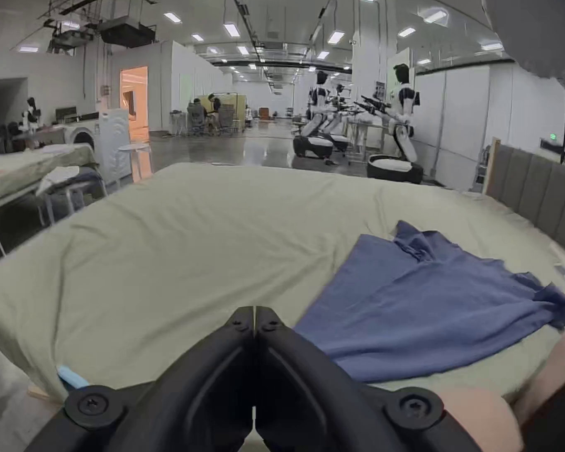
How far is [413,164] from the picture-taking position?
2.637 metres

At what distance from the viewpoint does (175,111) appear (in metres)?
6.267

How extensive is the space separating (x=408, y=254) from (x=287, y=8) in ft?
29.745

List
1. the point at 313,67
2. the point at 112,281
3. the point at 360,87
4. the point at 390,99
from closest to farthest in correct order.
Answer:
1. the point at 112,281
2. the point at 390,99
3. the point at 360,87
4. the point at 313,67

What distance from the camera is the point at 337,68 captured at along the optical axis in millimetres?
7002

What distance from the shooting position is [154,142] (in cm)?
528.0

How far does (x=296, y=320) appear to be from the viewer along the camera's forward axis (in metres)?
0.343

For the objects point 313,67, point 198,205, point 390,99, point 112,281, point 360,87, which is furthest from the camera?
point 313,67

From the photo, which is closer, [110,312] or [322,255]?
[110,312]

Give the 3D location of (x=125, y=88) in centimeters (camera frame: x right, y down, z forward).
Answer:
(-535.9, -474.8, 598.1)

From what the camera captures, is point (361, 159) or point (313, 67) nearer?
point (361, 159)

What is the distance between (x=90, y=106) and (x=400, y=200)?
8360mm

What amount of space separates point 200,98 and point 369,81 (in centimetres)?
514.6

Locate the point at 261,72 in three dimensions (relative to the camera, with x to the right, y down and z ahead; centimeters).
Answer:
(-60.5, -536.1, 709.3)

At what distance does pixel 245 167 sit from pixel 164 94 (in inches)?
272.89

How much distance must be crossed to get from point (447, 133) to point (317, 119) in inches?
88.62

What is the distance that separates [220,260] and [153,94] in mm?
7903

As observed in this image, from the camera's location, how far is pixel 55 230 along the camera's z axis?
0.451m

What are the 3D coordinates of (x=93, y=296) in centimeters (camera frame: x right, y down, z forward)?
(-31.4, 12.9, 30.2)

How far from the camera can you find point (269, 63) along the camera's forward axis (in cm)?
690.0

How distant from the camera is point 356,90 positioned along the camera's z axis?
18.031 ft

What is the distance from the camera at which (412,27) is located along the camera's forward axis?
540.9cm

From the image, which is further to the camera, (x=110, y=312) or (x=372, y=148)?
(x=372, y=148)
